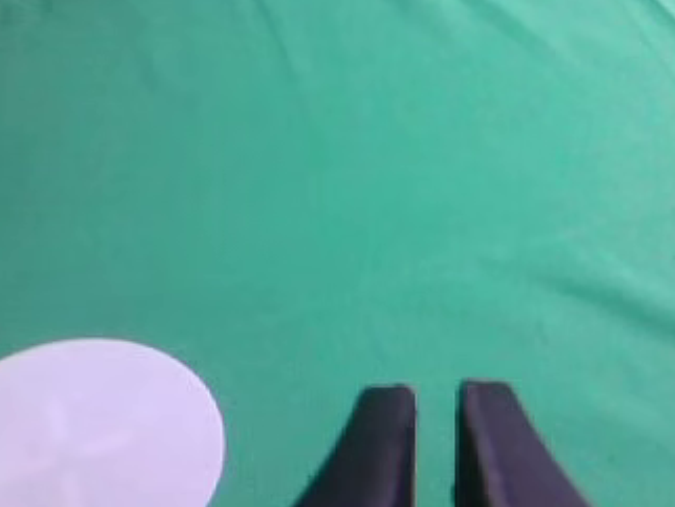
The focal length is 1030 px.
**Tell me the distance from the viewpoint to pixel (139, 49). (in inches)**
25.1 inches.

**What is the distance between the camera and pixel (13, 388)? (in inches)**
17.0 inches.

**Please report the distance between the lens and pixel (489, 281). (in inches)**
17.8 inches.

